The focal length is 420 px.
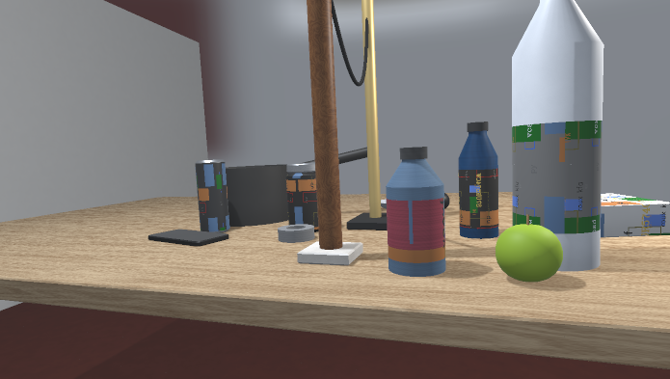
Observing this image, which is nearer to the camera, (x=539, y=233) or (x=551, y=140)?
(x=539, y=233)

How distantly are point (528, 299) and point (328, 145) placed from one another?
27.5cm

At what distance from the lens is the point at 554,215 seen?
17.22 inches

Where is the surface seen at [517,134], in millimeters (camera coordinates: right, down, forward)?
(201, -61, 465)

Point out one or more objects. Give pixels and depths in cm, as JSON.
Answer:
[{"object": "bottle", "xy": [559, 124], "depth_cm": 42.8}, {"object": "can", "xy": [212, 196], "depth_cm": 74.4}, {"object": "jar", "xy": [302, 195], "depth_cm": 70.7}]

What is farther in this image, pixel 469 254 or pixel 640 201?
pixel 640 201

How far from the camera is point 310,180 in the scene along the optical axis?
70.8 centimetres

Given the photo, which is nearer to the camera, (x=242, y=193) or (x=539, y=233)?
(x=539, y=233)

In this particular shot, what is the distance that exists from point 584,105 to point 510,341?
25.2 centimetres

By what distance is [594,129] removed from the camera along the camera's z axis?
16.90 inches

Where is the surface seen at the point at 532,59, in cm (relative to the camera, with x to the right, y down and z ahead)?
(20.5, -13.5, 43.8)

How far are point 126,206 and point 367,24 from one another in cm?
97.7

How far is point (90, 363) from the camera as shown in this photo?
6.706 feet

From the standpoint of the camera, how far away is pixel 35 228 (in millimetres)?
935

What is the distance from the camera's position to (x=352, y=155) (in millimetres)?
878

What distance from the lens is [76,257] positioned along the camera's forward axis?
23.99 inches

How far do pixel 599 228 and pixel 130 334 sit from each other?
2543mm

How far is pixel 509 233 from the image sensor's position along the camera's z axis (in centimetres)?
40.7
